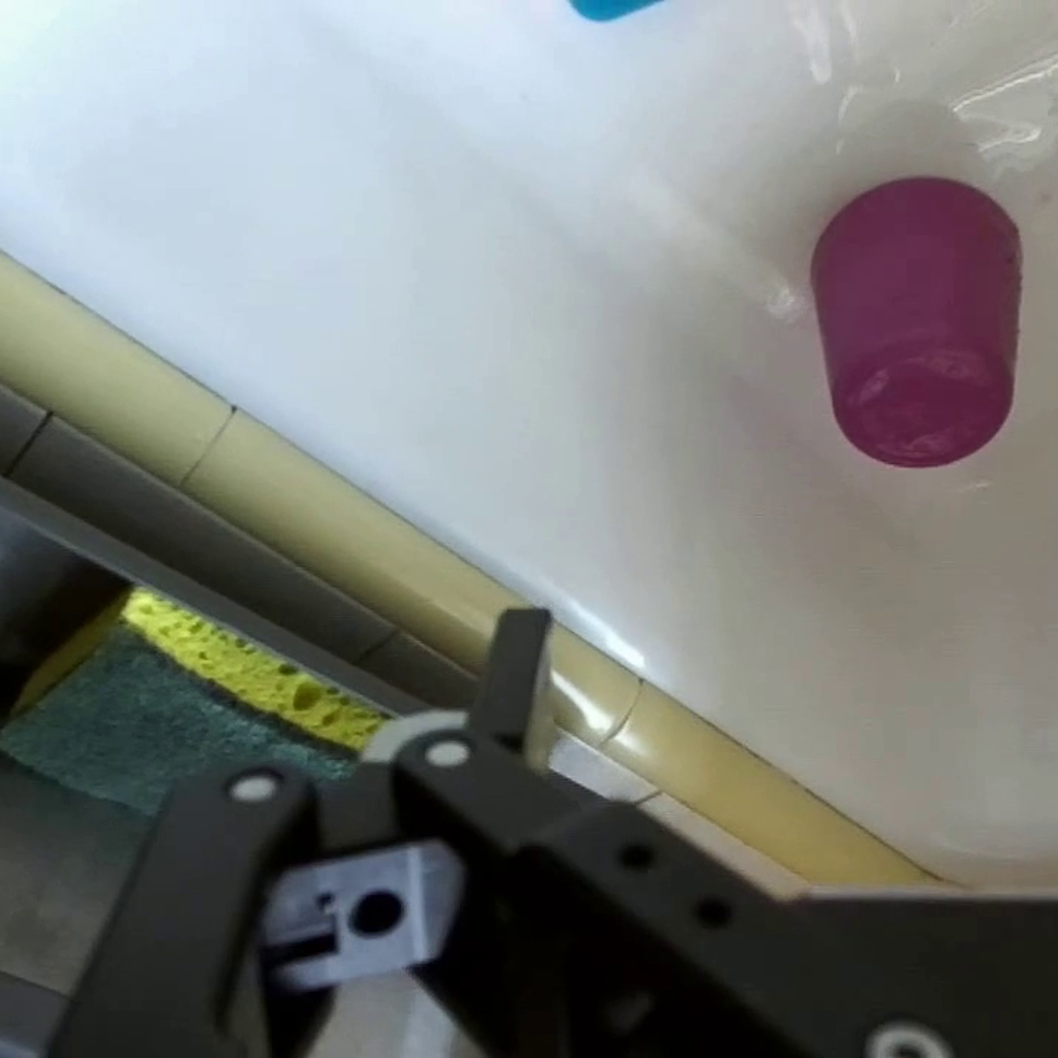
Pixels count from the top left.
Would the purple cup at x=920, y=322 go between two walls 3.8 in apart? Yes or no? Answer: yes
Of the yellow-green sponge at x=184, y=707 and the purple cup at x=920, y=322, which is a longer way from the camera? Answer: the purple cup
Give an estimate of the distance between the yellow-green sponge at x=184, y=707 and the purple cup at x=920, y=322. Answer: 238 mm
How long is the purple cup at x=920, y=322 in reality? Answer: 104 mm
